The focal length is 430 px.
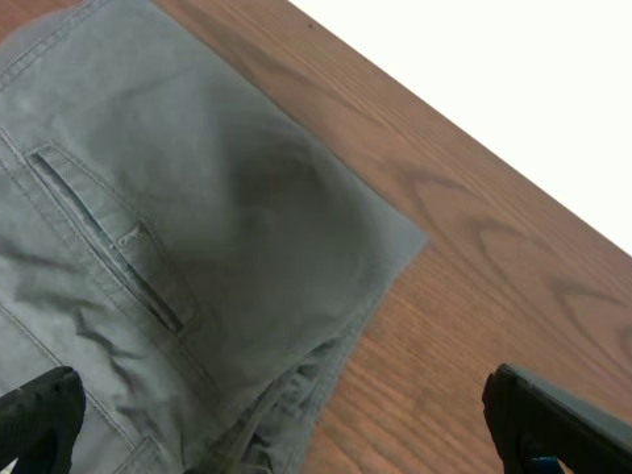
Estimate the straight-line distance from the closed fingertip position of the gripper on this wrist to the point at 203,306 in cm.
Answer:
16.5

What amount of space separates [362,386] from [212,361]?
0.140 metres

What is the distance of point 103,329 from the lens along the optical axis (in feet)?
0.724

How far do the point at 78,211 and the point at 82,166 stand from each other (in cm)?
2.6

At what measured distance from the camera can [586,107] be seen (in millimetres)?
376

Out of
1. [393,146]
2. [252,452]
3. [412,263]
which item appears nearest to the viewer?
[252,452]

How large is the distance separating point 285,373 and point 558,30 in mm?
323

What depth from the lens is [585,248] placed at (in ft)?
1.588

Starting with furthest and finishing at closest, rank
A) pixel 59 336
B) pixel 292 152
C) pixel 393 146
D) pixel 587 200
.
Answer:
pixel 587 200
pixel 393 146
pixel 292 152
pixel 59 336

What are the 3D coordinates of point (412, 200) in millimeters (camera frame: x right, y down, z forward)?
(90, -34, 410)

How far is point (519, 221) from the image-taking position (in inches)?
18.00

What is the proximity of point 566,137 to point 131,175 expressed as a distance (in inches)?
14.94

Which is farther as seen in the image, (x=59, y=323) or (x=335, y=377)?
(x=335, y=377)

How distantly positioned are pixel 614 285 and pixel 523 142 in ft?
0.642

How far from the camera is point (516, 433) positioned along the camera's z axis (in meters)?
0.087

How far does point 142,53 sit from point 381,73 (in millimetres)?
252

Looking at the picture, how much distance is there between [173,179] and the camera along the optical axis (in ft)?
0.865

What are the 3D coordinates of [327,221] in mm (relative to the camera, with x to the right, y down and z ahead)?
(7, -10, 291)

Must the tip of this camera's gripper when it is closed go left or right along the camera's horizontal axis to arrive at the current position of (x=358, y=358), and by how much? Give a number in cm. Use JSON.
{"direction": "right", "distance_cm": 4.1}

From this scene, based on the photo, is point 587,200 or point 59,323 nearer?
point 59,323

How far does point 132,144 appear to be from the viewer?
10.02 inches

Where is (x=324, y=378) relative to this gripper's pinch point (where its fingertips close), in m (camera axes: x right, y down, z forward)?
(0.013, 0.064, 0.201)

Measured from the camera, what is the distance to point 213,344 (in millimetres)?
245

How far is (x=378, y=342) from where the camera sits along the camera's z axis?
1.150 ft

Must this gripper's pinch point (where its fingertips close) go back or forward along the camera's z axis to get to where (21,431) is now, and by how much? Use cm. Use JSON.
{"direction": "back", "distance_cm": 2.5}

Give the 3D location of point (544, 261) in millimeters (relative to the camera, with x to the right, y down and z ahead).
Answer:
(233, 25, 454)
